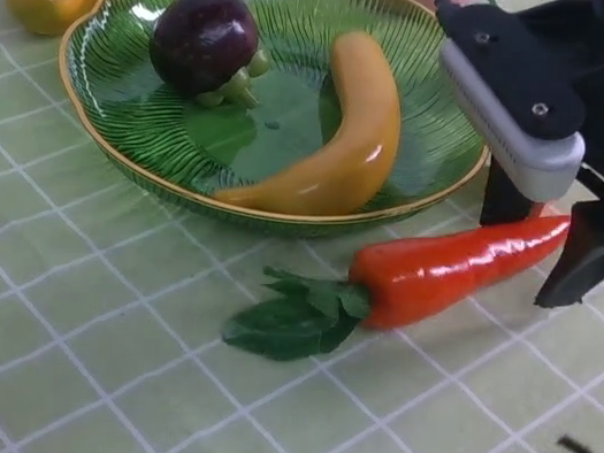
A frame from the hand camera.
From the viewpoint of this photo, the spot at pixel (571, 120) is 0.392 meters away.
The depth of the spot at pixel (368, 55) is 0.620 meters.
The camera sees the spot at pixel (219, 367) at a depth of 0.485 meters.
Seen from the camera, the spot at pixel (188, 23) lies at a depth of 0.576 meters.
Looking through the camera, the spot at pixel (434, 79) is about 0.634 meters away.
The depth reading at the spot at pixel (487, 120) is 0.405 meters.
